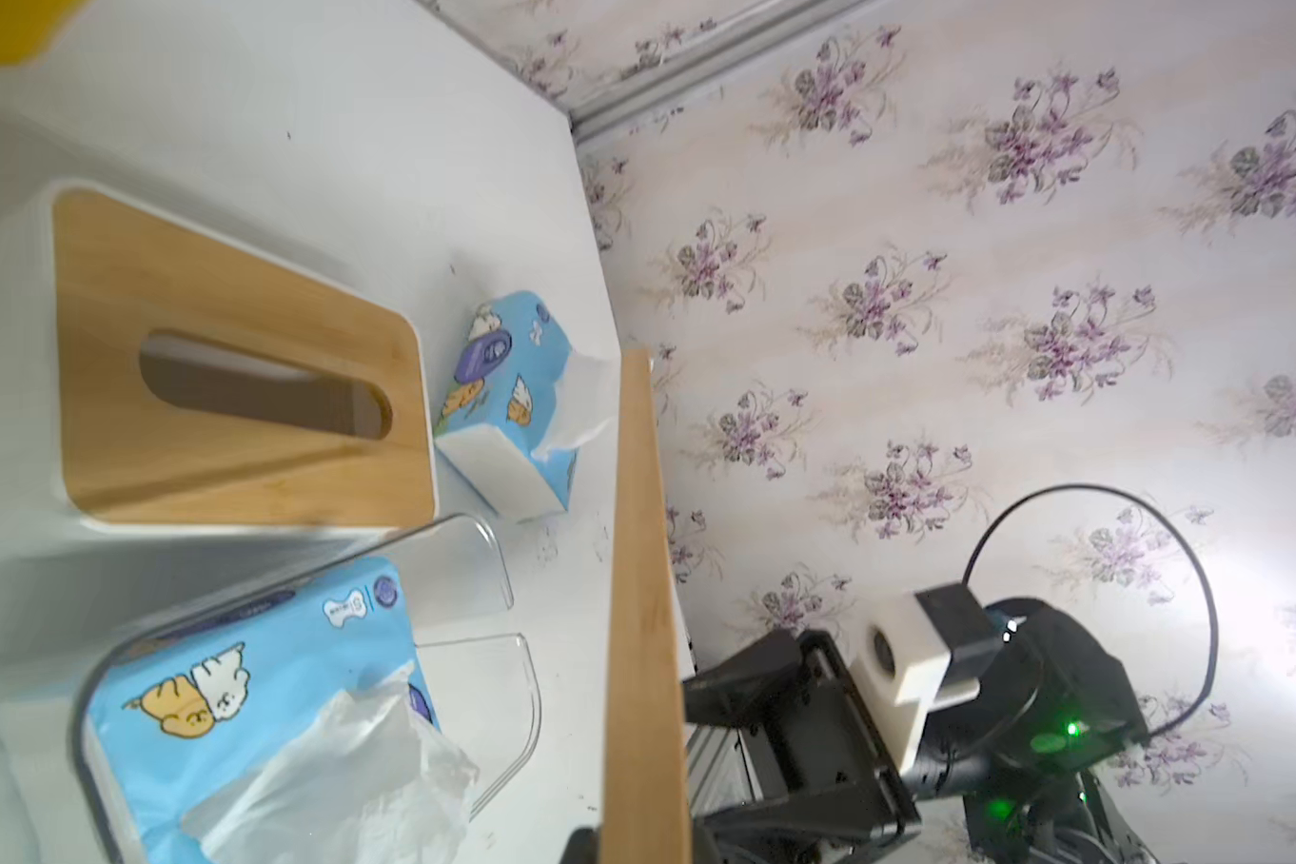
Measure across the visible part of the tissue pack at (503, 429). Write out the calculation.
Physical span ≈ 15.8 cm
Edges: (498, 300), (508, 518)
Span in the image = √((508 - 498)² + (518 - 300)²) = 218 px
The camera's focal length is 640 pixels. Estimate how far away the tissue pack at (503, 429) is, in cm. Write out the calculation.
Depth = focal length · physical span / span in the image = 640 · 15.8 / 218 = 46.4 cm
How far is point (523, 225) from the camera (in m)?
0.625
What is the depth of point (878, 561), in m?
0.834
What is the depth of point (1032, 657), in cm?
31.9
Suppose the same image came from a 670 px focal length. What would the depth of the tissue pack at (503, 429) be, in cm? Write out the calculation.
Depth = focal length · physical span / span in the image = 670 · 15.8 / 218 = 48.6 cm
